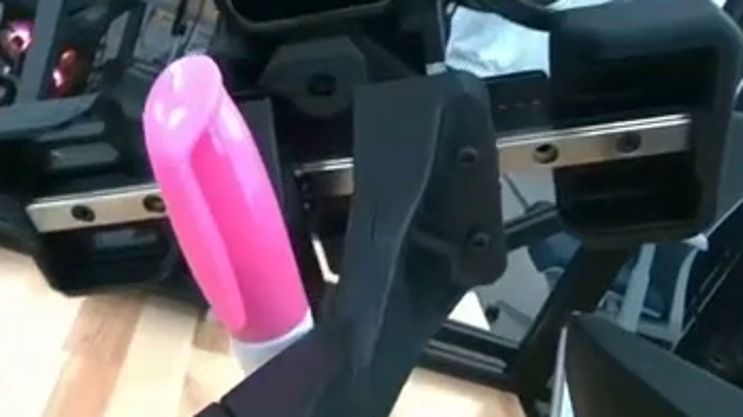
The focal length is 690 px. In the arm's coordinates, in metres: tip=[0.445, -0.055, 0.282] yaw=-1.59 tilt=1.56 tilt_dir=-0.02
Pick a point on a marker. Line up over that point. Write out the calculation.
Marker: at (209, 169)
Spot straight below the gripper: below the image
Offset right in the image ≈ -0.044 m
Offset up in the image ≈ -0.017 m (as if seen from straight overhead; perspective puts the point's pixel above the landing spot)
Image right, in the arm's axes = (cos(yaw), sin(yaw)) = (cos(-1.59), sin(-1.59)) = (-0.019, -1.000)
Image up, in the arm's axes = (-sin(yaw), cos(yaw)) = (1.000, -0.019)
Move = offset right × image right + offset up × image up = -0.044 × (-0.019, -1.000) + (-0.017) × (1.000, -0.019) = (-0.016, 0.044) m
Target = tip + move = (0.445, -0.055) + (-0.016, 0.044) = (0.429, -0.011) m
Length of the move = √((-0.016)² + 0.044²) = 0.047 m
Lined up before the move (within 0.02 m)? 0.047 ≥ 0.02, so no
